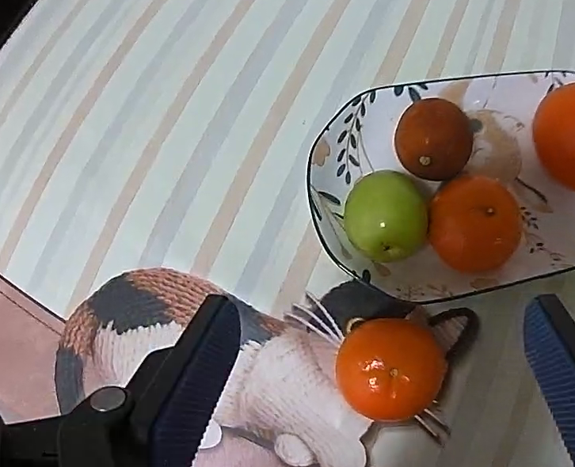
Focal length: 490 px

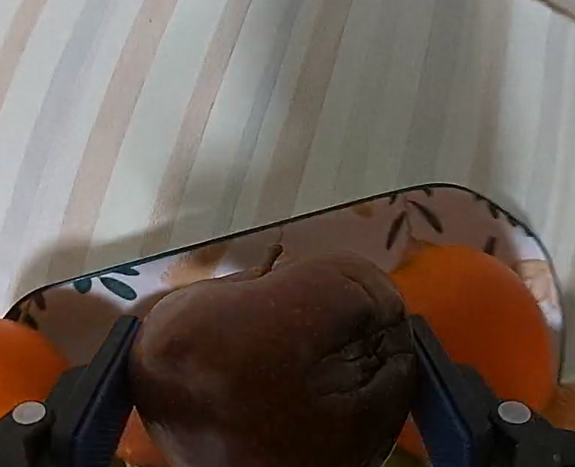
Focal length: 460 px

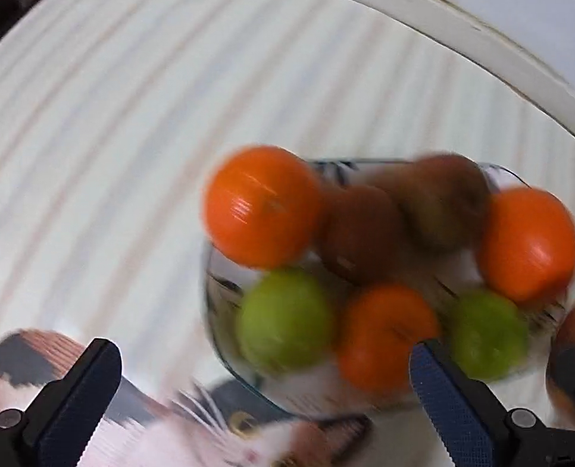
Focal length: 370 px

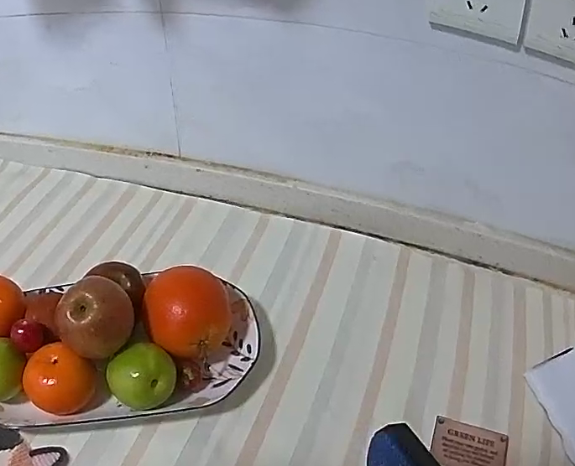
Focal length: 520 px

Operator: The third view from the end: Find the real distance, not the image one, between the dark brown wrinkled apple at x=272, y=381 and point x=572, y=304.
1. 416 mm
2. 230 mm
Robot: 2
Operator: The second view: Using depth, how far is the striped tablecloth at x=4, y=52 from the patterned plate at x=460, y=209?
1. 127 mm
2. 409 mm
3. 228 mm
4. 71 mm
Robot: 3
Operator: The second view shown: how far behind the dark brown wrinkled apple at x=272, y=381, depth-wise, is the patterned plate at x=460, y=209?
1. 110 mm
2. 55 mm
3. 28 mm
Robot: 1
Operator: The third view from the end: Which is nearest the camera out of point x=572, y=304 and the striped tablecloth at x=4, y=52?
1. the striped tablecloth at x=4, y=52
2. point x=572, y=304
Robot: 1
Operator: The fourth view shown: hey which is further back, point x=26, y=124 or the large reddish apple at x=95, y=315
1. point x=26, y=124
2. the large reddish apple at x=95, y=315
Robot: 1
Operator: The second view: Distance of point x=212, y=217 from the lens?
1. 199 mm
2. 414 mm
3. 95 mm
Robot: 1
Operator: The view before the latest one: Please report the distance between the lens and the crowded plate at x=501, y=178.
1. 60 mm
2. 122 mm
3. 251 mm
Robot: 3
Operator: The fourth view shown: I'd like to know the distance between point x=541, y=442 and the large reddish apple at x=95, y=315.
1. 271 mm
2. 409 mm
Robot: 2
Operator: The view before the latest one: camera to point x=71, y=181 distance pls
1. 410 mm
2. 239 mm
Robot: 2
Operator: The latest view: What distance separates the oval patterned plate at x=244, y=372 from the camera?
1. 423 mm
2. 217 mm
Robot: 1
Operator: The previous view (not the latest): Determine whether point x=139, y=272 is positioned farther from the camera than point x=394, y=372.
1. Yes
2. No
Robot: 1
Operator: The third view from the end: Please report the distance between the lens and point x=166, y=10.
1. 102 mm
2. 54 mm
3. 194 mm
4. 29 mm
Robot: 3
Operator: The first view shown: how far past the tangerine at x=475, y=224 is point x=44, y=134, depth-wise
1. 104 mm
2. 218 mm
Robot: 1
